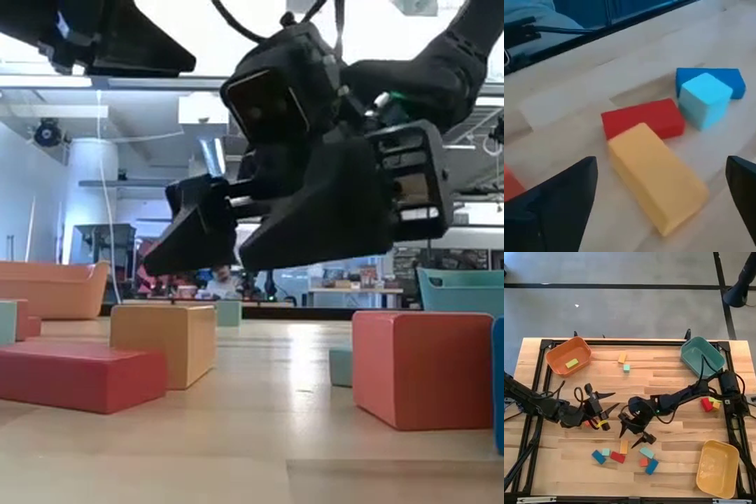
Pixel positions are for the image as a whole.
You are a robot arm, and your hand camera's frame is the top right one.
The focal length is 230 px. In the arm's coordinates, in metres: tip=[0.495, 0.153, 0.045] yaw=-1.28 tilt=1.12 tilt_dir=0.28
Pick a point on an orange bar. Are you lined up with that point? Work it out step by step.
Orange bar: pixel (655, 175)
Spot straight below the gripper: (661, 189)
Gap right in the picture ≈ -0.003 m
Gap up in the picture ≈ 0.008 m
Picture right, in the arm's axes = (cos(yaw), sin(yaw)) = (cos(-1.28), sin(-1.28)) = (0.287, -0.958)
Picture up, in the arm's axes = (-sin(yaw), cos(yaw)) = (0.958, 0.287)
Move = gap right · picture right + gap up · picture up = -0.003 · (0.287, -0.958) + 0.008 · (0.958, 0.287) = (0.007, 0.005) m
Goal = tip + move = (0.495, 0.153) + (0.007, 0.005) = (0.502, 0.158) m
Length of the move = √(0.007² + 0.005²) = 0.009 m
Lined up (within 0.02 m)? 0.009 < 0.02, so yes
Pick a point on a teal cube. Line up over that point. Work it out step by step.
Teal cube: pixel (705, 98)
Spot straight below the gripper: (661, 189)
Gap right in the picture ≈ 0.035 m
Gap up in the picture ≈ 0.068 m
Picture right, in the arm's axes = (cos(yaw), sin(yaw)) = (cos(-1.28), sin(-1.28)) = (0.287, -0.958)
Picture up, in the arm's axes = (-sin(yaw), cos(yaw)) = (0.958, 0.287)
Move = gap right · picture right + gap up · picture up = 0.035 · (0.287, -0.958) + 0.068 · (0.958, 0.287) = (0.075, -0.014) m
Goal = tip + move = (0.495, 0.153) + (0.075, -0.014) = (0.570, 0.139) m
Length of the move = √(0.075² + (-0.014)²) = 0.076 m
Already lined up (within 0.02 m)? 0.076 ≥ 0.02, so no
